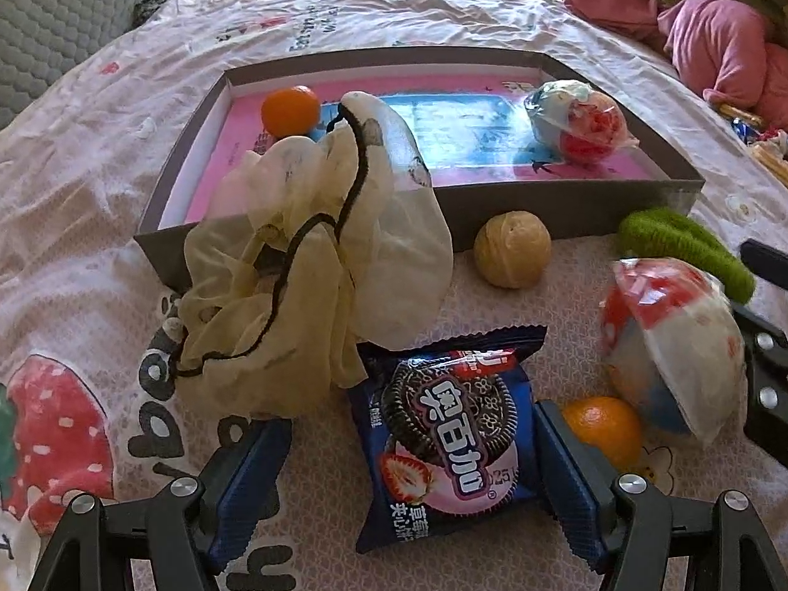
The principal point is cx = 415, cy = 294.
Query: From the gripper camera's point of view, where exactly is the blue cookie packet? Please answer with x, y, z in mm using the axes x right, y down, z forward.
Result: (10, 35, 101)
Query: Provide the 3D position vector of the cream drawstring pouch in the camera's frame, axes x right, y down, z forward, in mm.
Result: (-22, -7, 90)
